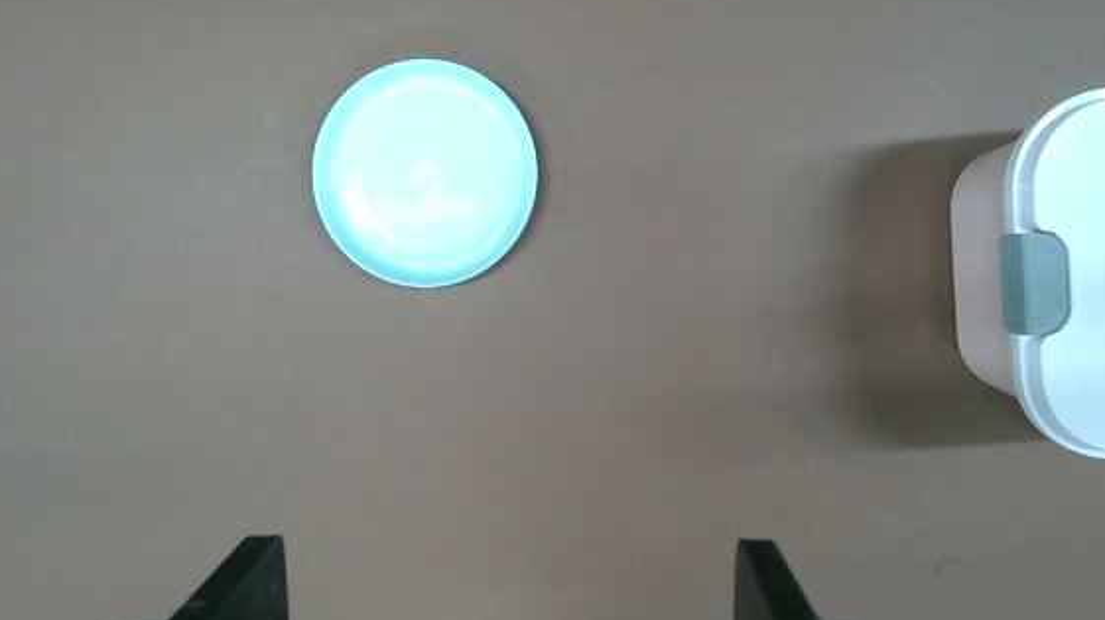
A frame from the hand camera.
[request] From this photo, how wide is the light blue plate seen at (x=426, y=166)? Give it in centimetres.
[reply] 18.3 centimetres, roughly.
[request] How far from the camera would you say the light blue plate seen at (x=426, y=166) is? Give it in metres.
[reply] 0.634 metres from the camera.
